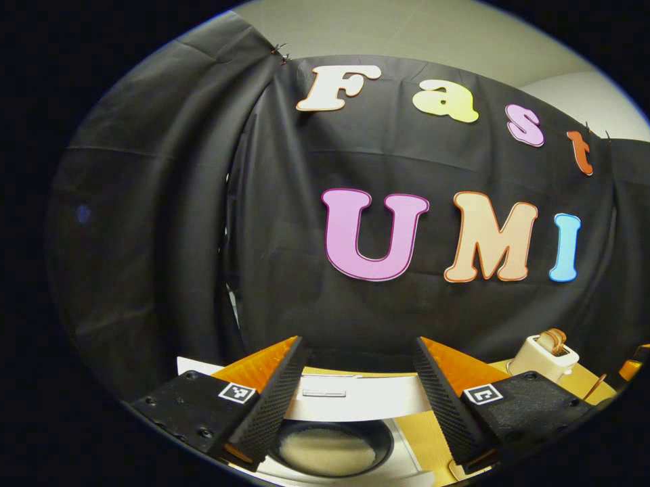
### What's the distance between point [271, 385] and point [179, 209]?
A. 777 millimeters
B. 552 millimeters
B

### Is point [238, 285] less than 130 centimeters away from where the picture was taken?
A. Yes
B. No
A

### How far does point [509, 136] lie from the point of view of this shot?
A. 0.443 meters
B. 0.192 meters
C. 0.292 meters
A

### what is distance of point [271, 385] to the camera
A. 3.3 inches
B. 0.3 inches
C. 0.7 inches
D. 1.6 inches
A

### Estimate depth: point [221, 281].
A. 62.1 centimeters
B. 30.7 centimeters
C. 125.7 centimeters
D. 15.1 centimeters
A

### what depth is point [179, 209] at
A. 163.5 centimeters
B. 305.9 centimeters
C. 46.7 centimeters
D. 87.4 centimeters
C

